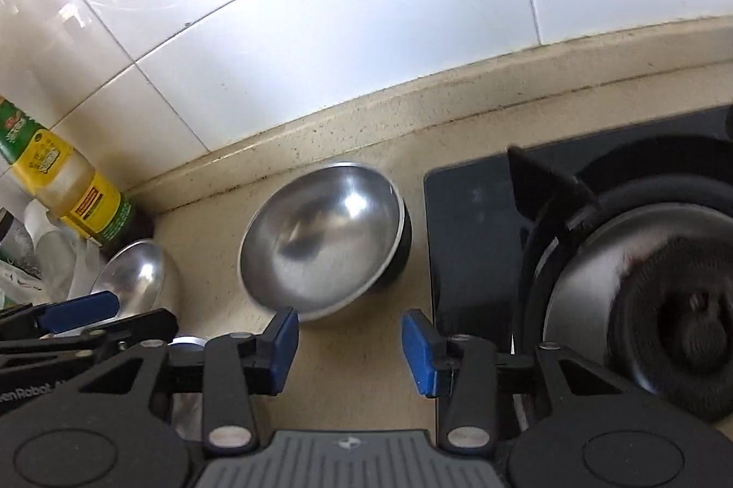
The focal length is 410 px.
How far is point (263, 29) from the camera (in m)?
0.29
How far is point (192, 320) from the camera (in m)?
0.33
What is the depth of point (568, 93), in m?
0.30
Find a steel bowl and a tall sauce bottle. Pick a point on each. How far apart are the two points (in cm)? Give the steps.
Steel bowl: pixel (331, 236), depth ≈ 27.9 cm
Tall sauce bottle: pixel (53, 170), depth ≈ 32.4 cm
Gap in the image plane ≈ 29.0 cm
Depth gap = 32.4 − 27.9 = 4.5 cm
Distance = √(gap in the image plane² + depth gap²) = √(29.0² + 4.5²) = 29.3 cm
